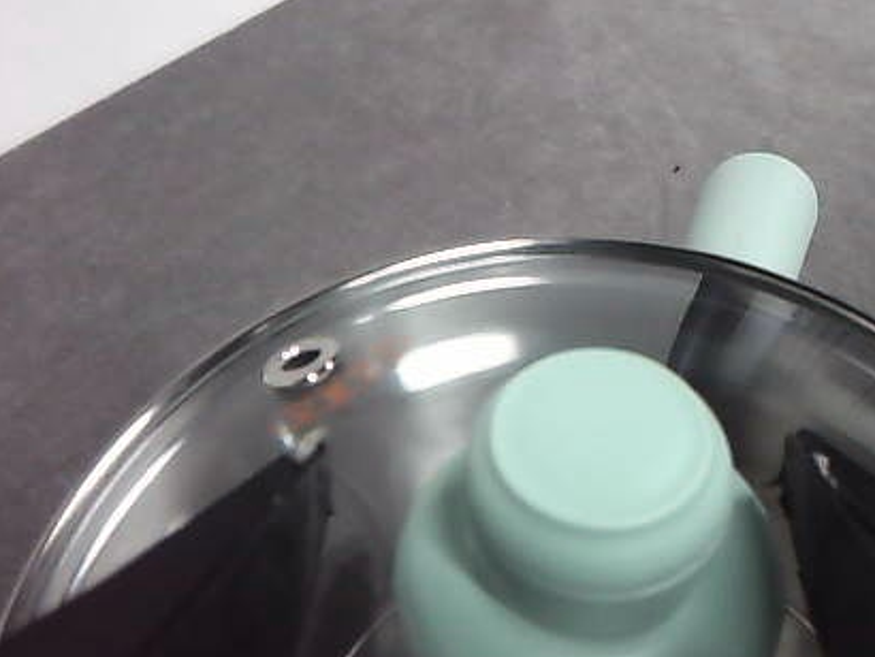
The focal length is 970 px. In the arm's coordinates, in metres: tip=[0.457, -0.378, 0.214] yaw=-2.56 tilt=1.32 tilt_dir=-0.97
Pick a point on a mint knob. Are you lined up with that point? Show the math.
Mint knob: at (594, 540)
Going straight down, the gripper lands at: (564, 465)
Gap right in the picture ≈ 0.004 m
Gap up in the picture ≈ -0.019 m
Picture right, in the arm's axes = (cos(yaw), sin(yaw)) = (cos(-2.56), sin(-2.56)) = (-0.836, -0.549)
Picture up, in the arm's axes = (-sin(yaw), cos(yaw)) = (0.549, -0.836)
Move = gap right × picture right + gap up × picture up = 0.004 × (-0.836, -0.549) + (-0.019) × (0.549, -0.836) = (-0.014, 0.014) m
Goal = tip + move = (0.457, -0.378) + (-0.014, 0.014) = (0.443, -0.364) m
Length of the move = √((-0.014)² + 0.014²) = 0.01980 m
Lined up (within 0.02 m)? 0.01980 < 0.02, so yes
